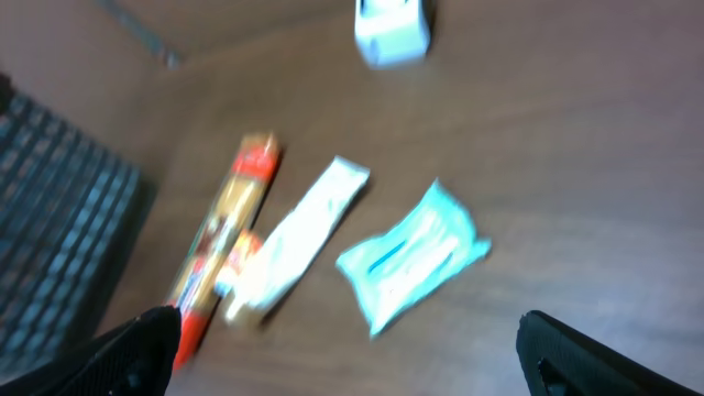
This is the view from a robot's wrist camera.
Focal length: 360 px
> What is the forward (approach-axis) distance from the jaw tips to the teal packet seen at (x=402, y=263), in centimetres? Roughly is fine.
19 centimetres
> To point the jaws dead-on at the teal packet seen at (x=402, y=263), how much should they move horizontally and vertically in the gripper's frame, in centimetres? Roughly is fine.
5 centimetres to the right, 12 centimetres down
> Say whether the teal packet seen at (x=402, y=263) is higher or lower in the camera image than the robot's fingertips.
higher
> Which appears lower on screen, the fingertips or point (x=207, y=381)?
point (x=207, y=381)
